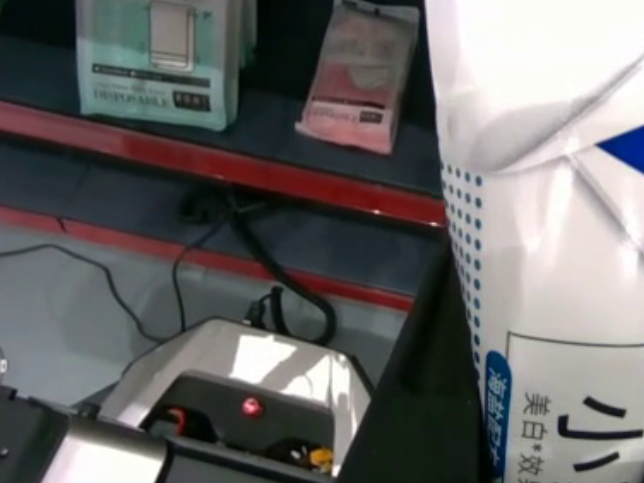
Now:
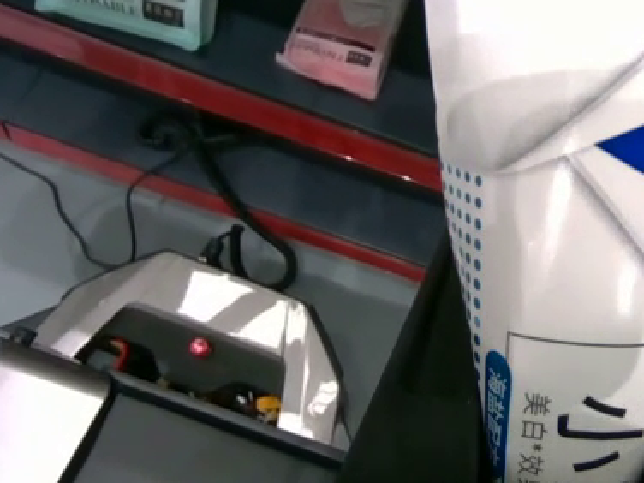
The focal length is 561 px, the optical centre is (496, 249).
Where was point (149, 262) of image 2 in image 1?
[198, 331]
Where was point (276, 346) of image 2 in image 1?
[323, 399]
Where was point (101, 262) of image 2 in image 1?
[154, 337]
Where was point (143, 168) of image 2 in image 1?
[185, 244]
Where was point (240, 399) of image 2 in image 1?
[294, 455]
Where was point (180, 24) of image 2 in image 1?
[207, 108]
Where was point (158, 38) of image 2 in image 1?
[188, 124]
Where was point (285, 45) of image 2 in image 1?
[302, 114]
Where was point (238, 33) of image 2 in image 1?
[259, 109]
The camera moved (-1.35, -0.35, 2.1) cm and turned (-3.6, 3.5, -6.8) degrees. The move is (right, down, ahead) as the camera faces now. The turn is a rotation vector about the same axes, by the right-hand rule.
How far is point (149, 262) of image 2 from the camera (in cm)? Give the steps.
In image 1: (198, 331)
Lens distortion: small
Without the rotation = (198, 331) rotated by (3.6, -3.5, 6.8) degrees = (148, 259)
Shift in y = 259 - 262 = -3 px, too small to triangulate
Estimated depth ≈ 88.1 cm
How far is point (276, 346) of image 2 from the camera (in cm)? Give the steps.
In image 1: (323, 399)
Lens distortion: small
Without the rotation = (323, 399) rotated by (3.6, -3.5, 6.8) degrees = (273, 341)
Shift in y = 341 - 346 = -5 px, too small to triangulate
Estimated depth ≈ 87.1 cm
